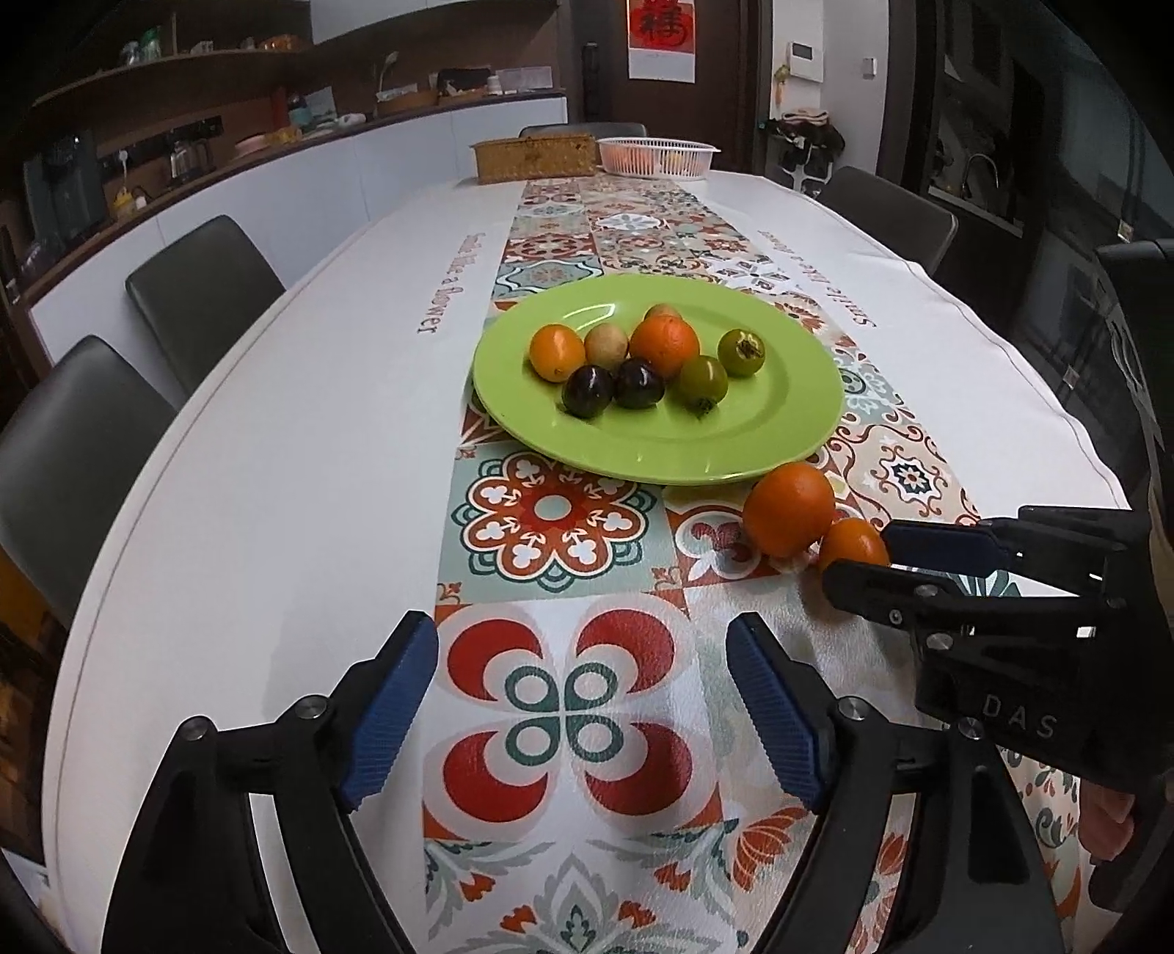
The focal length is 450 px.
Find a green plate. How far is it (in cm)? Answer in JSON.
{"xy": [776, 415], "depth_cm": 21.9}
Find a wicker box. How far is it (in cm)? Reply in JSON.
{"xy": [536, 157], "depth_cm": 73.0}
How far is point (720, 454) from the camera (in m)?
0.195
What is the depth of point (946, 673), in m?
0.065
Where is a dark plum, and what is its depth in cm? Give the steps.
Pixel: (588, 389)
Edges: (571, 414), (604, 369)
Size in the image = √((604 - 571)² + (414 - 369)²) = 56 px
Real size ≈ 2.8 cm
Depth = focal length × real size / size in the image = 450 × 2.8 / 56 = 22.5 cm
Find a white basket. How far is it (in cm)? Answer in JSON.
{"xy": [633, 157], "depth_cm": 71.7}
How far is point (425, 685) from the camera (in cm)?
10.8
